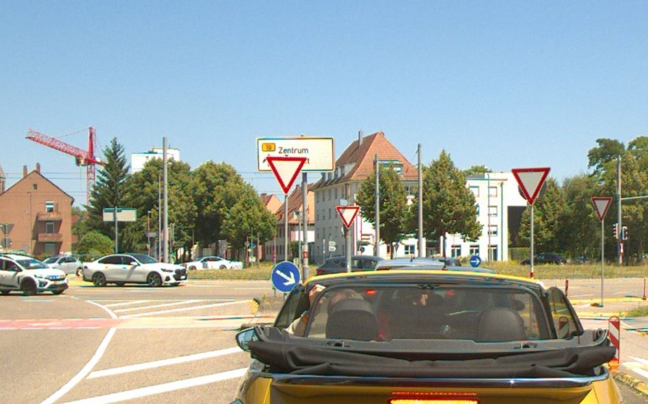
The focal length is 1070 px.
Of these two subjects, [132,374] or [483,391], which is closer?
[483,391]

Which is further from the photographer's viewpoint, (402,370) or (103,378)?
(103,378)

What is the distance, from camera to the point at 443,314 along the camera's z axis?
4.62m

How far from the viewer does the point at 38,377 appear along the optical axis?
1479 cm

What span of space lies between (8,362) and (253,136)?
32.3 feet

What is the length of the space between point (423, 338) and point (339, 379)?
121 cm

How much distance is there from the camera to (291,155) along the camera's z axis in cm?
2574

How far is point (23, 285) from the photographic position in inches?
1779

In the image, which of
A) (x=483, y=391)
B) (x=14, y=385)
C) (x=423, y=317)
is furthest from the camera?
(x=14, y=385)

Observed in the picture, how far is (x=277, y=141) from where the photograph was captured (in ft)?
84.5

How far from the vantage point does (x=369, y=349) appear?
3.78 meters

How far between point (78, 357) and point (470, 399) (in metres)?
15.0

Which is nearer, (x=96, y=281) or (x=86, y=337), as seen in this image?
(x=86, y=337)

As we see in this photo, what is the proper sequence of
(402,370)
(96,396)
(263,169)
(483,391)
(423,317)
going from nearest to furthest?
1. (483,391)
2. (402,370)
3. (423,317)
4. (96,396)
5. (263,169)

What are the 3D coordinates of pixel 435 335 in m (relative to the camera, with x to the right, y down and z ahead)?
(0.49, 0.55, 4.61)

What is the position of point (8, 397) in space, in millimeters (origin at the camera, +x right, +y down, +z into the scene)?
(-3608, 2150, 12619)

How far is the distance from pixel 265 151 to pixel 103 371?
1122cm

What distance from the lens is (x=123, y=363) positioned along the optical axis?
16.3 metres

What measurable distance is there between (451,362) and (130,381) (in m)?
10.6

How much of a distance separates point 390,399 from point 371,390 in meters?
0.07

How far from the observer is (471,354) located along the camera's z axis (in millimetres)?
3699

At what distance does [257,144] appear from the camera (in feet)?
83.4

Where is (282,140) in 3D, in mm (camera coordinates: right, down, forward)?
(-976, -1402, 25699)
